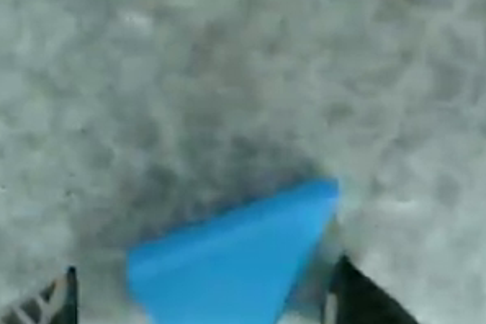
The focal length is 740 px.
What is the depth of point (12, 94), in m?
0.11
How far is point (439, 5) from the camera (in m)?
0.11
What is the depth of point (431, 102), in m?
0.11
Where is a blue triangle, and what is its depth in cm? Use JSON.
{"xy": [211, 283], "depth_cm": 11.5}
